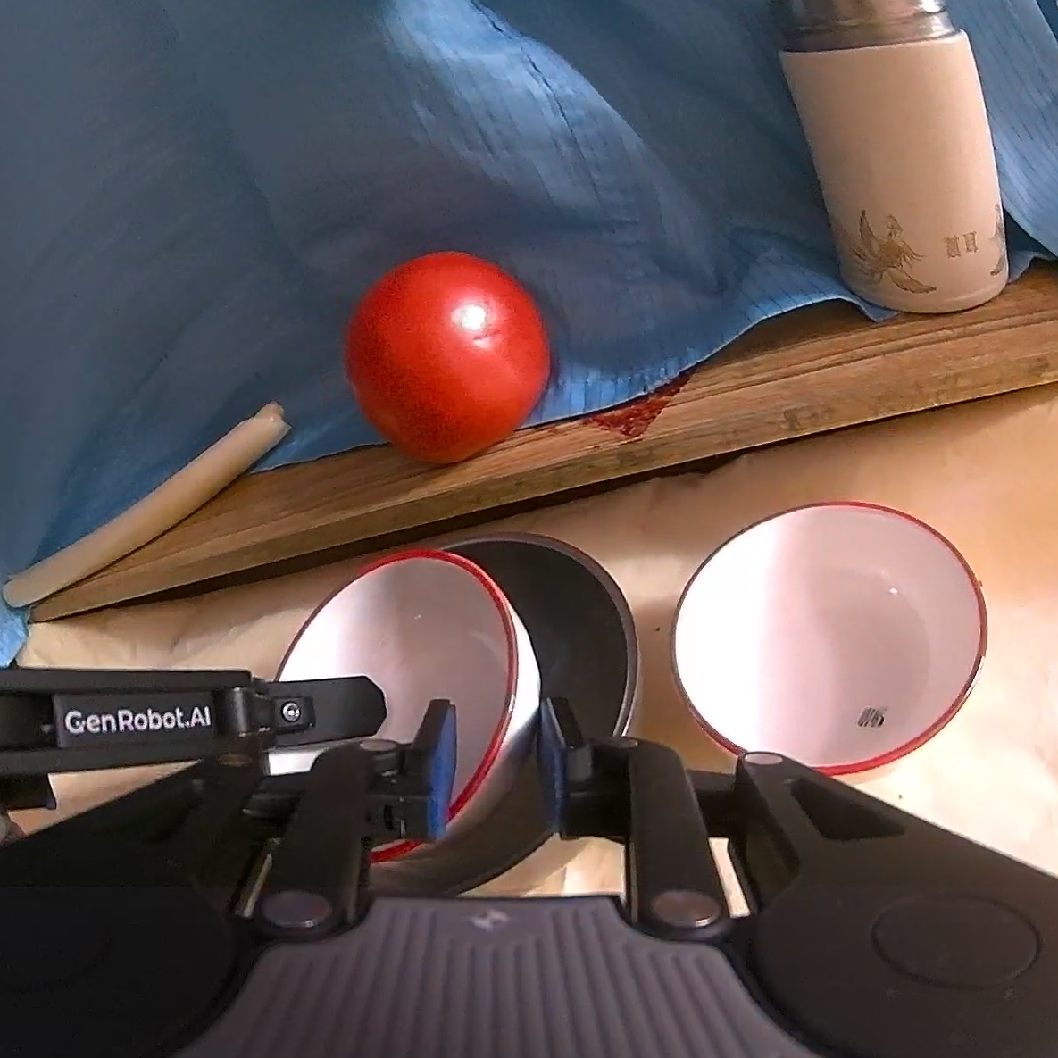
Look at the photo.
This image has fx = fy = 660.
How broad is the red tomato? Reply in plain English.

Measured across, the red tomato comes to 0.071 meters.

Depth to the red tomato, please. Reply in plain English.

The red tomato is at a depth of 0.204 meters.

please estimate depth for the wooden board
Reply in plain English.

Looking through the camera, the wooden board is about 0.185 meters away.

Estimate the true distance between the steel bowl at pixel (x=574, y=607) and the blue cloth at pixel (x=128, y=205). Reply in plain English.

Between the steel bowl and the blue cloth, the distance is 0.261 meters.

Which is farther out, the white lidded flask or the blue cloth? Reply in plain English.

Of the two, the white lidded flask and the blue cloth, the farther is the blue cloth.

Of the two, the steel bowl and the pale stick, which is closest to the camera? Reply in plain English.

Between the steel bowl and the pale stick, the lens is nearest to the steel bowl.

